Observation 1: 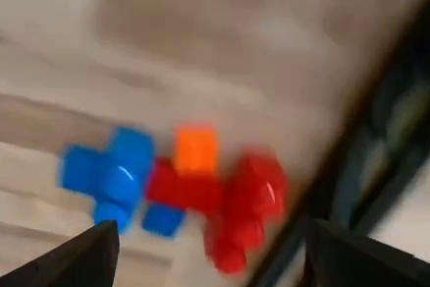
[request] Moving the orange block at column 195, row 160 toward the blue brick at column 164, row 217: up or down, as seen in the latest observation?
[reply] down
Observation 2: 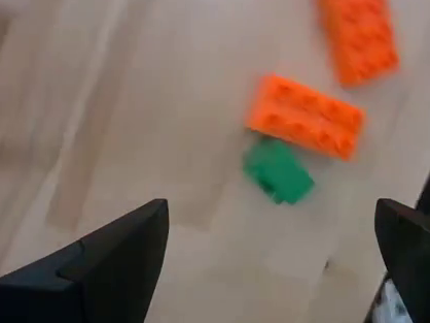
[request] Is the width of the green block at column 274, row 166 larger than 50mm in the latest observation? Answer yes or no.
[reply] no
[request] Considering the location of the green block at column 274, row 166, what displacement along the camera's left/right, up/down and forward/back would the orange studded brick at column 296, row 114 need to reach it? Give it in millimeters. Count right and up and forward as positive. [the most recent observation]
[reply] -12, -28, +4
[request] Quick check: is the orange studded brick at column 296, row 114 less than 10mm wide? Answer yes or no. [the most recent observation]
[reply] no
